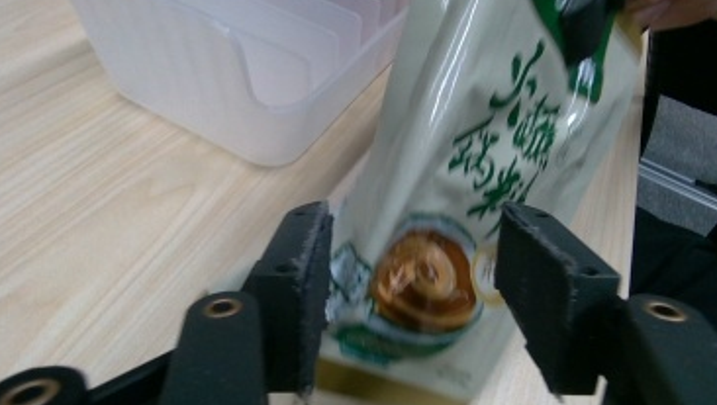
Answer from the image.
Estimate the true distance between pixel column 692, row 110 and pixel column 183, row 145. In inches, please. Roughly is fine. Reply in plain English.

That's roughly 76 in.

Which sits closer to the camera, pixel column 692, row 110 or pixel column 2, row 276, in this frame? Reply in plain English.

Pixel column 2, row 276, it seems.

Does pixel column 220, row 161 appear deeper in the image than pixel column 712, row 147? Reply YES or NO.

NO

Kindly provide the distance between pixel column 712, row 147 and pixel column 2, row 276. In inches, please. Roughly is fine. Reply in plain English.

About 74 in.

